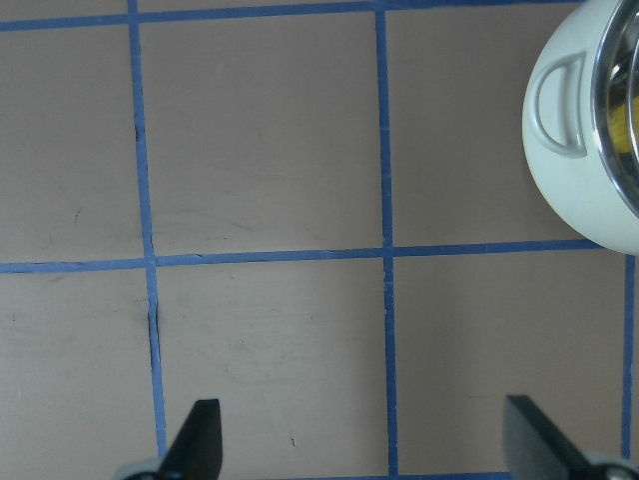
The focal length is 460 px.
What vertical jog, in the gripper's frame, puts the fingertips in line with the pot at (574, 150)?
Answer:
4.1 in up
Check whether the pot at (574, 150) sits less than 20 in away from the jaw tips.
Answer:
yes
